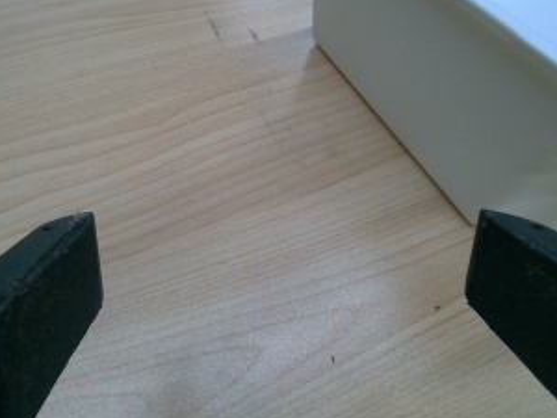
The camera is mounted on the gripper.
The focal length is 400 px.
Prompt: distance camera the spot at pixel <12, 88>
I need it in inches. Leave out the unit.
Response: 8.4

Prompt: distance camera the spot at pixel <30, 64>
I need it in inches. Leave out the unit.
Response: 8.9

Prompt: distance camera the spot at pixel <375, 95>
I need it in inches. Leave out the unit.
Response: 8.2

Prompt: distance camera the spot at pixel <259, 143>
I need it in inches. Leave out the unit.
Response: 8.0

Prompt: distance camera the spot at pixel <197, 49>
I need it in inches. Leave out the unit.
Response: 9.5

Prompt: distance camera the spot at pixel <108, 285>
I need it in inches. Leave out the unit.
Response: 6.3

